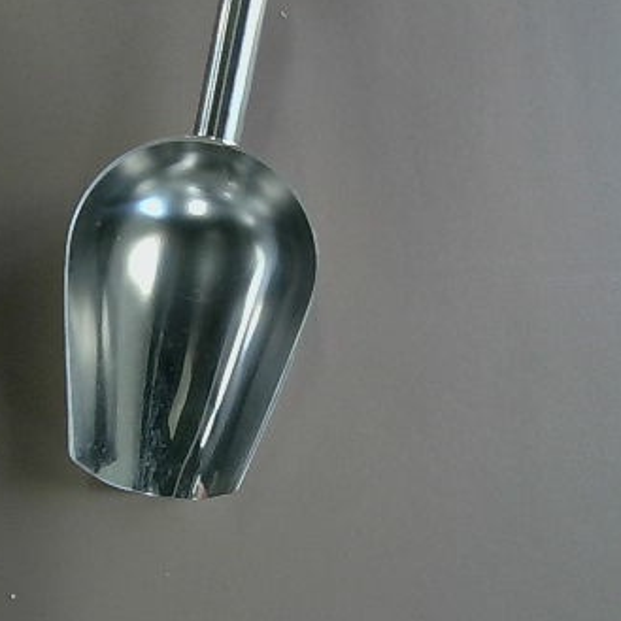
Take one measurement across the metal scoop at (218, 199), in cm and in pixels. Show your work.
Physical size ~ 8.1 cm
Endpoints: (82, 199), (297, 199)
Apparent size = 297 - 82 = 215 px
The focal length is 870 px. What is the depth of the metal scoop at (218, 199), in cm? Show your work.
Distance = focal length * physical size / apparent size = 870 * 8.1 / 215 = 32.8 cm
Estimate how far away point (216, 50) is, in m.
0.328
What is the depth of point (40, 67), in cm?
37.0
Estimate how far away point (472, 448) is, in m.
0.375
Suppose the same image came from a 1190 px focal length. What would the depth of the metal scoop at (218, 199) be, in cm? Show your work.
Distance = focal length * physical size / apparent size = 1190 * 8.1 / 215 = 44.8 cm
